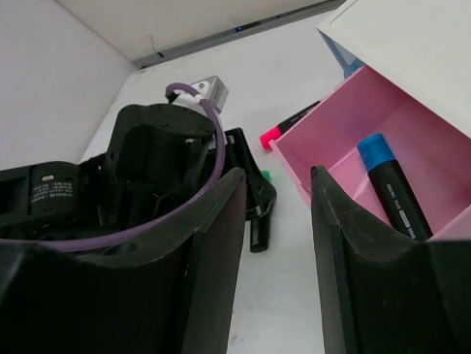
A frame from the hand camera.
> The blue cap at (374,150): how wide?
It measures about 0.9 in.
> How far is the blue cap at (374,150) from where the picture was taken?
It's 12.8 in away.
